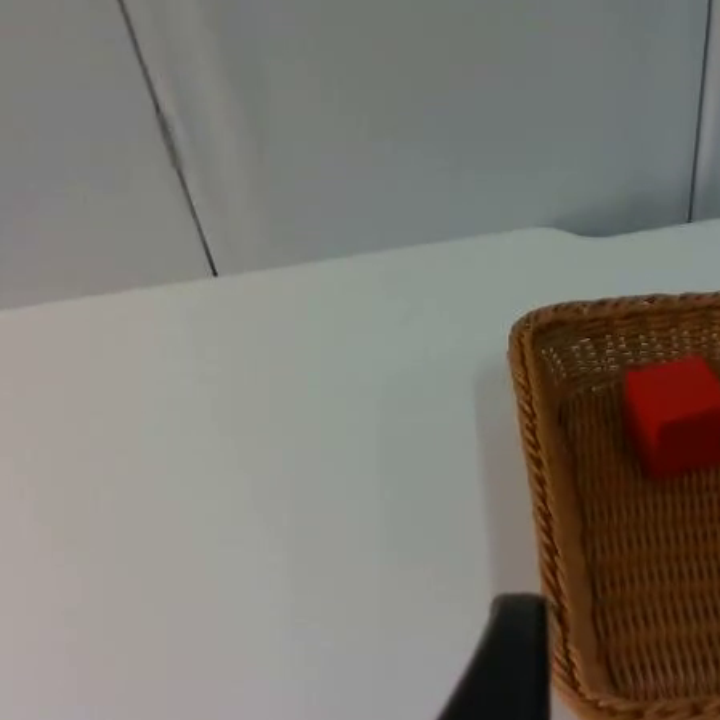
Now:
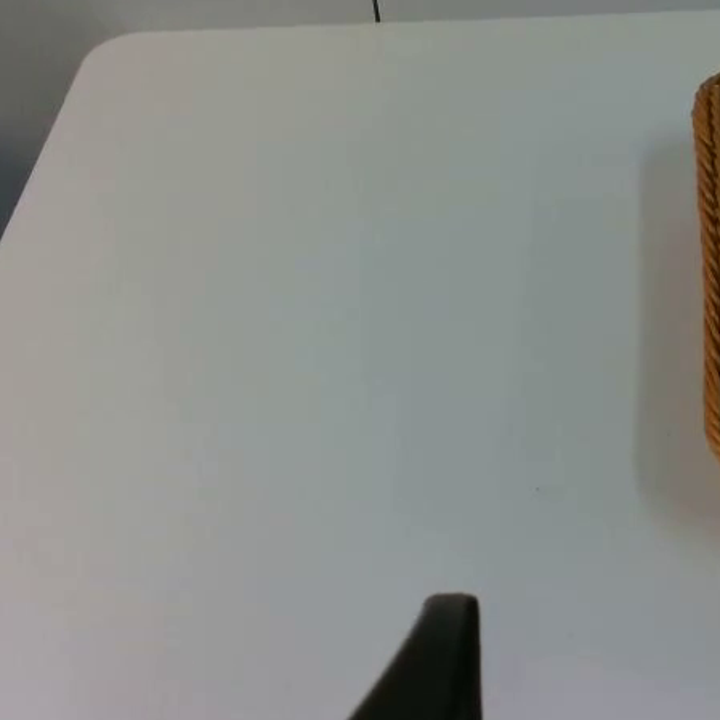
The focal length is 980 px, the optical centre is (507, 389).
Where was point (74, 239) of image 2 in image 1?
out of view
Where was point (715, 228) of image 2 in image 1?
[540, 469]
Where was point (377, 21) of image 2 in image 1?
[212, 275]
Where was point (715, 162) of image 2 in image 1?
[533, 403]
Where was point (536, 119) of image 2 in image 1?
[373, 356]
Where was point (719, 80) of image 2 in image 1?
[527, 322]
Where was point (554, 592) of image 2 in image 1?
out of view
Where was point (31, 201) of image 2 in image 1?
out of view
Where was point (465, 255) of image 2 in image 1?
[320, 505]
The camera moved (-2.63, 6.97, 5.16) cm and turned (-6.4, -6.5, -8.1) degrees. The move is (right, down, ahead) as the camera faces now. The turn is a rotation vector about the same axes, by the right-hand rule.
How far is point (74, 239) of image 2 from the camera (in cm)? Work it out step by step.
In image 1: out of view, so can't triangulate
Depth by eye: about 59.4 cm
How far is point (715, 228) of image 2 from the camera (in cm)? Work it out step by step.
In image 1: (540, 469)
Lens distortion: small
With the camera's turn undone = (540, 469) rotated by (6.4, 6.5, 8.1) degrees = (648, 372)
Shift in y = 372 - 228 = 144 px
Pixels from centre = 372 - 389 = -17 px
Depth = (focal length * move down - pixels from centre * move ahead) / shift = (980 * 6.97 - (-17) * 5.16) / 144 = (6830.6 - (-87.72)) / 144 = 6918.32 / 144 = 48.0 cm
